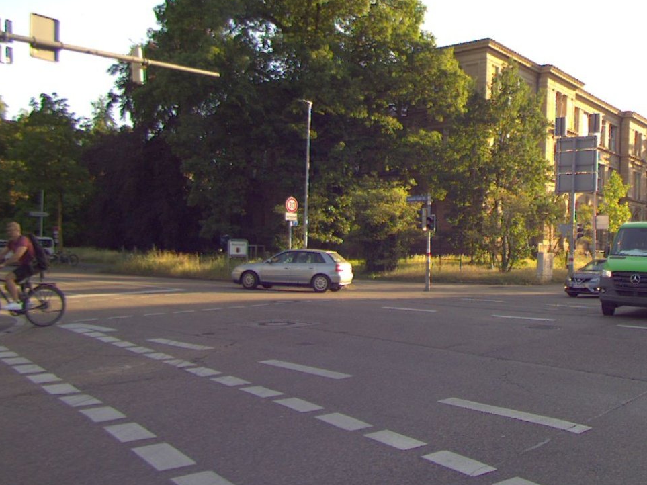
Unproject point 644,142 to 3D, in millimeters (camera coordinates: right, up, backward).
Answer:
(38256, 11667, -74350)

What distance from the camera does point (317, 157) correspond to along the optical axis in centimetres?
4205

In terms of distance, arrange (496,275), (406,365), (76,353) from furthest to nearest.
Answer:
1. (496,275)
2. (76,353)
3. (406,365)

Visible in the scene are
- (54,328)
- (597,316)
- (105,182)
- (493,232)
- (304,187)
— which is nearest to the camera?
(54,328)

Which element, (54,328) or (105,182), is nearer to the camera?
(54,328)

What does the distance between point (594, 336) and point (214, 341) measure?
239 inches

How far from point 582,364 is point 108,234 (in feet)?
189

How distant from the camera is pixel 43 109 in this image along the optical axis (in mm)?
43517

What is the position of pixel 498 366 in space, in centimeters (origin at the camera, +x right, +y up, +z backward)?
(214, -146, -787)

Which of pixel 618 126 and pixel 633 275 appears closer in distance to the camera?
pixel 633 275

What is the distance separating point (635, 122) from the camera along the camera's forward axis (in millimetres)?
68686

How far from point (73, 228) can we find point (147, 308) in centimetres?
5989

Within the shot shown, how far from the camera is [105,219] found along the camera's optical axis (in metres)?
61.2

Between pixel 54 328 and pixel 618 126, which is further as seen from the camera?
pixel 618 126

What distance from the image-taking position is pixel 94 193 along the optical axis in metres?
64.4

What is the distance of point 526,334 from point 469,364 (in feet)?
10.7

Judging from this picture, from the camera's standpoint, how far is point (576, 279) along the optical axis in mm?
23740

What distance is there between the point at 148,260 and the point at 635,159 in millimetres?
54642

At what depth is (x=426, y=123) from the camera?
5113 centimetres

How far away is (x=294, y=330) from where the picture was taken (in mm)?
11240

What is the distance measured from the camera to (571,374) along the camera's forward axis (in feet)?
24.2

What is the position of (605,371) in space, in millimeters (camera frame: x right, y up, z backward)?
(3420, -1503, -7605)

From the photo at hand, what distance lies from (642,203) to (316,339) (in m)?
73.6
